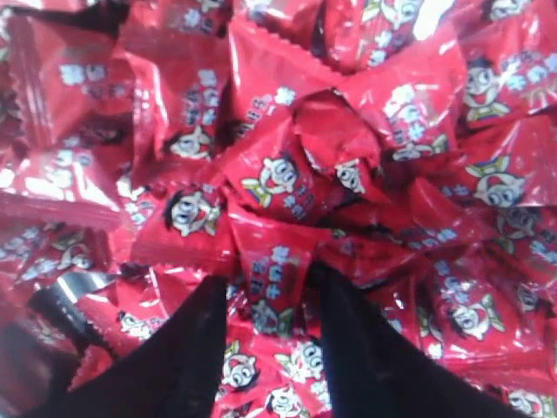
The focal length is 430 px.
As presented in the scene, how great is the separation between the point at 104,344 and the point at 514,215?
0.459 feet

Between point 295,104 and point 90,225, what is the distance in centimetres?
6.0

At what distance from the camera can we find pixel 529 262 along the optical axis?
12.4 cm

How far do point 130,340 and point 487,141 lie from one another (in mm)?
129

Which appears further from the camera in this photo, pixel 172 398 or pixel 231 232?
pixel 231 232

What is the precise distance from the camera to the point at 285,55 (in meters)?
0.10

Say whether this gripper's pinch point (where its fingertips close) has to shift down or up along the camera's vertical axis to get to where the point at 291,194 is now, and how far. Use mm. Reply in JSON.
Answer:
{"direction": "up", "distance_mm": 31}

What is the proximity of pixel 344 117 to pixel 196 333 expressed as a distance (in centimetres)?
6.4

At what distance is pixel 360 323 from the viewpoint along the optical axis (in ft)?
0.29

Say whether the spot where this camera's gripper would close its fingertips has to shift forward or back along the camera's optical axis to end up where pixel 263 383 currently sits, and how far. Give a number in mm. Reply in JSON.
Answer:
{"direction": "forward", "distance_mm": 27}

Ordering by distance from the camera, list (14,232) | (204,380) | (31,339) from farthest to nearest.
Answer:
1. (31,339)
2. (14,232)
3. (204,380)

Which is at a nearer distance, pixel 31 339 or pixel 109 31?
pixel 109 31

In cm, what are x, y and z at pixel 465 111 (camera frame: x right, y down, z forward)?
(5.0, -2.1, 11.5)

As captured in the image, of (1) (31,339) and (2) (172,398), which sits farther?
(1) (31,339)

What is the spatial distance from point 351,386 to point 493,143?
0.228ft

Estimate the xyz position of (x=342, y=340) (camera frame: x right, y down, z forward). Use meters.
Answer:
(0.014, 0.032, 0.093)

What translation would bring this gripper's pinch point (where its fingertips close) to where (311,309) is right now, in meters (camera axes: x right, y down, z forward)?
(0.011, 0.003, 0.006)

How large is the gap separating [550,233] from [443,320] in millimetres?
40

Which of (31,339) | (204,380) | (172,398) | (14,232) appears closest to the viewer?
(172,398)

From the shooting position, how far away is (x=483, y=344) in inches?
5.03

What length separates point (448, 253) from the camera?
12.8 centimetres

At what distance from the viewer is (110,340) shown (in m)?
0.15

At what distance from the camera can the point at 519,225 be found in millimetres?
125

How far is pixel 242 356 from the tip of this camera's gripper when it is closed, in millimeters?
38

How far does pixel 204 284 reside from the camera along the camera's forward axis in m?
0.11

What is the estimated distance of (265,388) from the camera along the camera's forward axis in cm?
14.7

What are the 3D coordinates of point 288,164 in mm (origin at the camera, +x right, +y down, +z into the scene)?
(3, -7, 115)
